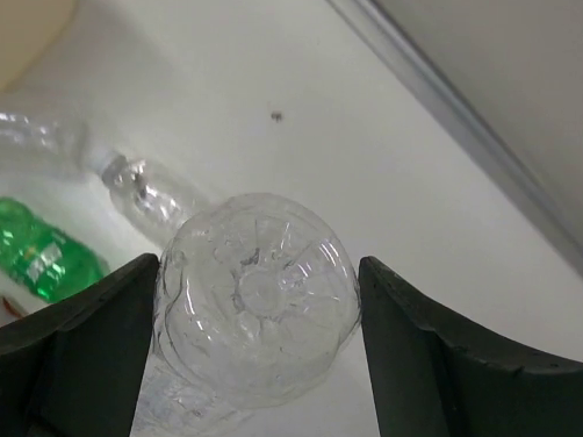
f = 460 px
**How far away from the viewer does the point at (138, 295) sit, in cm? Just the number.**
12.4

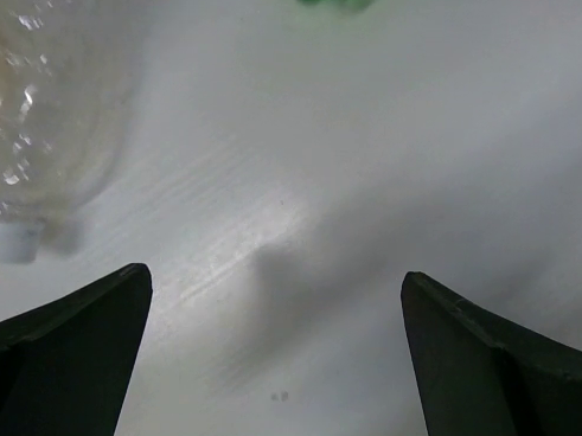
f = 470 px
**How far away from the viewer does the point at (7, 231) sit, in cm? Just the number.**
21.3

